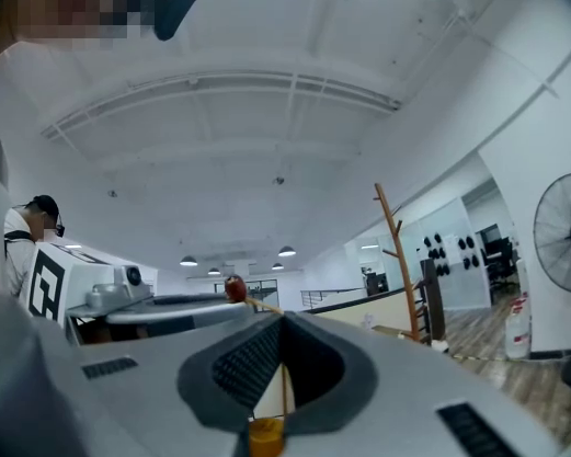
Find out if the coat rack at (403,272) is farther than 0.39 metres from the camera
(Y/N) Y.
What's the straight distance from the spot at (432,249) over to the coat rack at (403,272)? 4.06 metres.
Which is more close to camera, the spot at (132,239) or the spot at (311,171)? The spot at (311,171).
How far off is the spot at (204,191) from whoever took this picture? 3.58 metres.
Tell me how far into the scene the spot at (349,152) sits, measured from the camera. 2.98 metres.
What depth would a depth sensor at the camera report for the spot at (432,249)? 3.31 metres.
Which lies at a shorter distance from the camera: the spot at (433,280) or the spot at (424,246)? The spot at (433,280).
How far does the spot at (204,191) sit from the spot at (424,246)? 5.67 metres.
